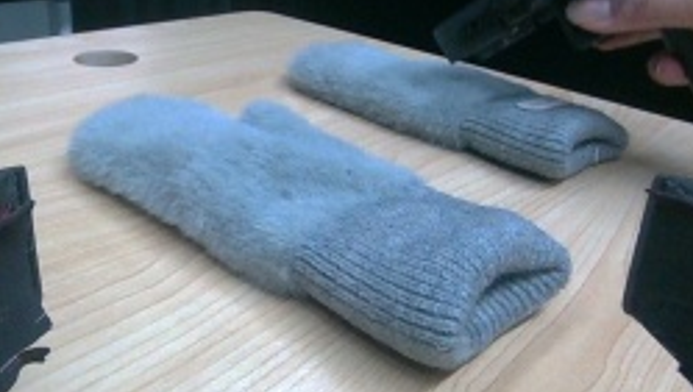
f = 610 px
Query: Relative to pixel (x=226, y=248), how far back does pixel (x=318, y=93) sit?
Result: ~18.8cm
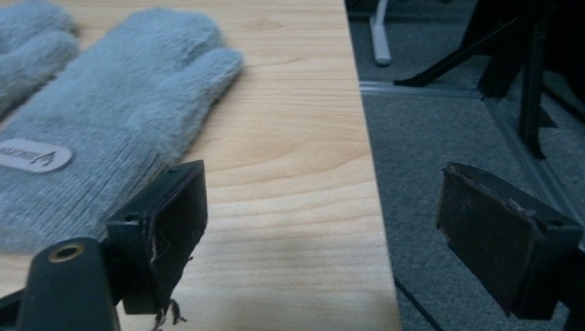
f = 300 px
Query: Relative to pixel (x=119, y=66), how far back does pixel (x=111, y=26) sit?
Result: ~10.1cm
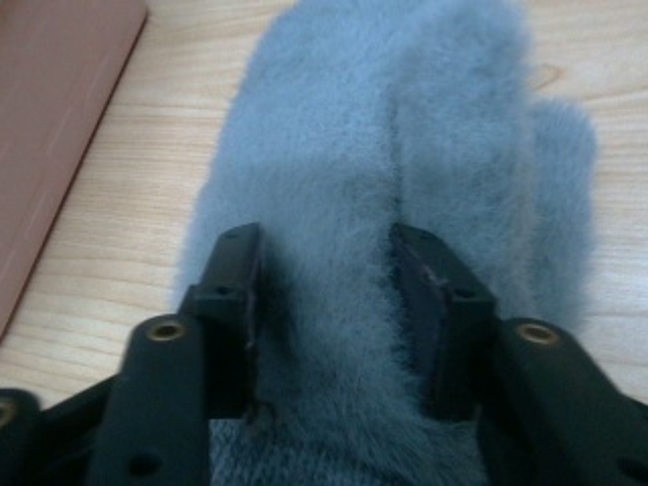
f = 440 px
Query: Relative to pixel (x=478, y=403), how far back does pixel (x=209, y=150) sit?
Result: ~11.8cm
